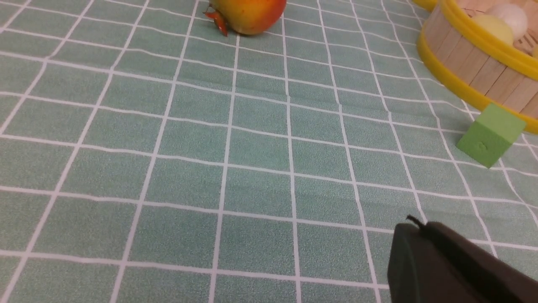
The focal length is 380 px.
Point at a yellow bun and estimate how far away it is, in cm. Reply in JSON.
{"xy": [490, 22], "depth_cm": 39.2}
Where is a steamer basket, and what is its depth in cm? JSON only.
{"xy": [486, 70], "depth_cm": 37.0}
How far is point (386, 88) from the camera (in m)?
0.378
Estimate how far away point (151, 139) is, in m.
0.260
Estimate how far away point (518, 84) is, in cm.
35.8
